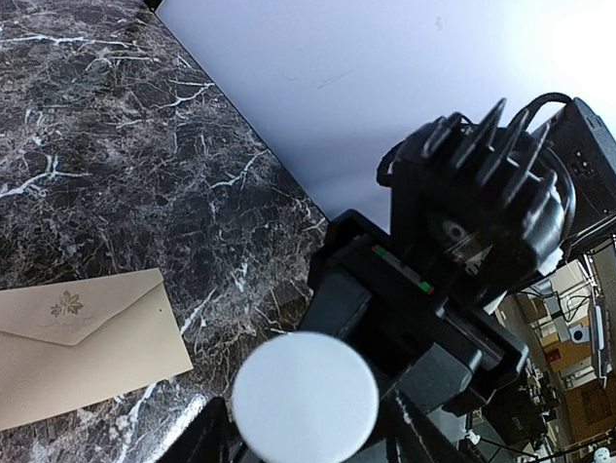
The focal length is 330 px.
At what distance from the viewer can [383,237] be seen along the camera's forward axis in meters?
0.13

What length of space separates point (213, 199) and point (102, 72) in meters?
0.26

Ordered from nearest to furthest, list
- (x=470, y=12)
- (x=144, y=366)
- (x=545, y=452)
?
(x=144, y=366)
(x=470, y=12)
(x=545, y=452)

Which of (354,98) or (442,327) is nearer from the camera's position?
(442,327)

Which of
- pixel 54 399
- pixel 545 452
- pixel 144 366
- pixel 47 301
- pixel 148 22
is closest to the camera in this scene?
pixel 54 399

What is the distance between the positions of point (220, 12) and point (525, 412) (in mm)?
3786

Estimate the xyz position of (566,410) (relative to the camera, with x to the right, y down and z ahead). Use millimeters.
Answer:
(3916, 2677, 3464)

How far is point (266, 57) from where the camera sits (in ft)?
2.03

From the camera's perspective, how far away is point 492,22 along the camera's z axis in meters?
0.44

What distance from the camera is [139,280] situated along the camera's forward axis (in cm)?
30.1

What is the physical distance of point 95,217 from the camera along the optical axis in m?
0.30

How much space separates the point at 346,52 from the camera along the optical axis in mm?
563

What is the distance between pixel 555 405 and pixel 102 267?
12.994ft

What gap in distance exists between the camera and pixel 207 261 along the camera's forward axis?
38.4 cm

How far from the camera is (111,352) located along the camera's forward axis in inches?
9.62

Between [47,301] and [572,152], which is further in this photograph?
[47,301]

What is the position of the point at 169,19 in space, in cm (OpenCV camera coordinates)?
(-32.8, -50.8, 64.0)

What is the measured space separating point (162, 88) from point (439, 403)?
0.55 meters

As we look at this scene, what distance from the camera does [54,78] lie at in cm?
31.6

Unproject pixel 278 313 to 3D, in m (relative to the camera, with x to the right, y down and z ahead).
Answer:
(-0.038, 0.106, 0.425)

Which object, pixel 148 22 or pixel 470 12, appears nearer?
pixel 470 12

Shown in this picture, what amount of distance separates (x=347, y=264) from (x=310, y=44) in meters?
0.59

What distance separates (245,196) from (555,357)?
578.4 centimetres
